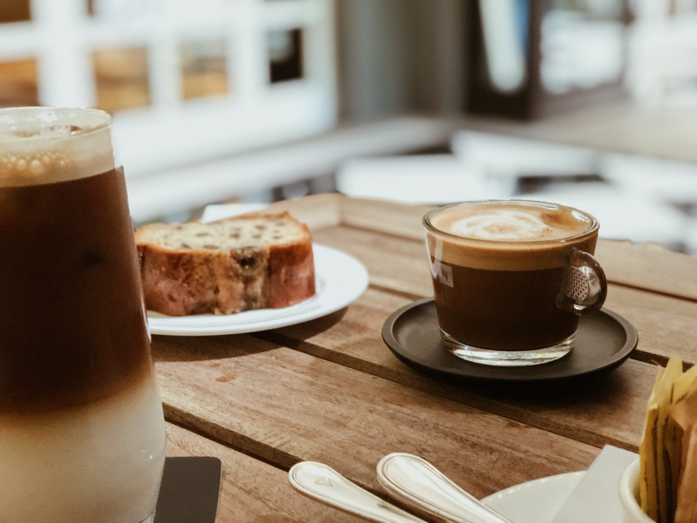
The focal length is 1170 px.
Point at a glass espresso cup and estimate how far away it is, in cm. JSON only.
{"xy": [513, 278], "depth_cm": 62.1}
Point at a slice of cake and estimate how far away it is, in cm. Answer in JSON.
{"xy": [226, 264], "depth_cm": 73.5}
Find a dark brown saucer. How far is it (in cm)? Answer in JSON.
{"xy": [441, 362], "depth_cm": 63.4}
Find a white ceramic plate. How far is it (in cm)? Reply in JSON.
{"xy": [327, 300], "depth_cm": 72.9}
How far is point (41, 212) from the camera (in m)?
0.471
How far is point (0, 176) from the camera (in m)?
0.469
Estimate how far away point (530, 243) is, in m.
0.615
